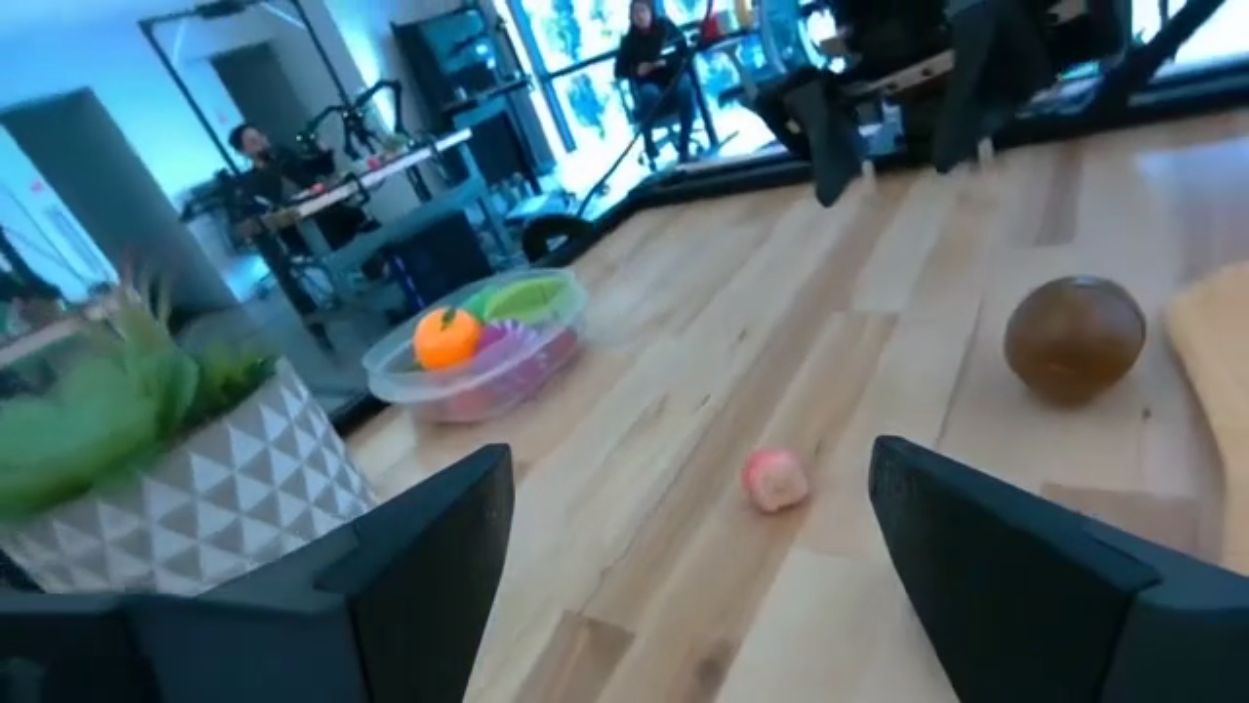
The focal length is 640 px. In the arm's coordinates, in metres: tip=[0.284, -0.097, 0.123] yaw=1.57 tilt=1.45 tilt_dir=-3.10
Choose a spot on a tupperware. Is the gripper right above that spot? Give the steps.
Tupperware: pixel (527, 301)
Going straight down, the gripper lands: below the picture
Gap right in the picture ≈ -0.129 m
Gap up in the picture ≈ 0.393 m
Picture right, in the arm's axes = (cos(yaw), sin(yaw)) = (cos(1.57), sin(1.57)) = (0.001, 1.000)
Picture up, in the arm's axes = (-sin(yaw), cos(yaw)) = (-1.000, 0.001)
Move = gap right · picture right + gap up · picture up = -0.129 · (0.001, 1.000) + 0.393 · (-1.000, 0.001) = (-0.393, -0.129) m
New position = tip + move = (0.284, -0.097) + (-0.393, -0.129) = (-0.109, -0.226) m
Distance to move = √((-0.393)² + (-0.129)²) = 0.414 m
Lined up (within 0.02 m)? 0.414 ≥ 0.02, so no
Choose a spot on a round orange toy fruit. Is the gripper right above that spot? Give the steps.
Round orange toy fruit: pixel (449, 329)
Going straight down, the gripper lands: below the picture
Gap right in the picture ≈ -0.178 m
Gap up in the picture ≈ 0.341 m
Picture right, in the arm's axes = (cos(yaw), sin(yaw)) = (cos(1.57), sin(1.57)) = (0.001, 1.000)
Picture up, in the arm's axes = (-sin(yaw), cos(yaw)) = (-1.000, 0.001)
Move = gap right · picture right + gap up · picture up = -0.178 · (0.001, 1.000) + 0.341 · (-1.000, 0.001) = (-0.341, -0.178) m
New position = tip + move = (0.284, -0.097) + (-0.341, -0.178) = (-0.057, -0.275) m
Distance to move = √((-0.341)² + (-0.178)²) = 0.385 m
Lined up (within 0.02 m)? 0.385 ≥ 0.02, so no
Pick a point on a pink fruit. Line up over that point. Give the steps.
Pink fruit: pixel (773, 477)
Going straight down, the gripper lands: below the picture
Gap right in the picture ≈ 0.019 m
Gap up in the picture ≈ 0.138 m
Picture right, in the arm's axes = (cos(yaw), sin(yaw)) = (cos(1.57), sin(1.57)) = (0.001, 1.000)
Picture up, in the arm's axes = (-sin(yaw), cos(yaw)) = (-1.000, 0.001)
Move = gap right · picture right + gap up · picture up = 0.019 · (0.001, 1.000) + 0.138 · (-1.000, 0.001) = (-0.138, 0.019) m
New position = tip + move = (0.284, -0.097) + (-0.138, 0.019) = (0.146, -0.078) m
Distance to move = √((-0.138)² + 0.019²) = 0.139 m
Lined up already (within 0.02 m)? 0.139 ≥ 0.02, so no
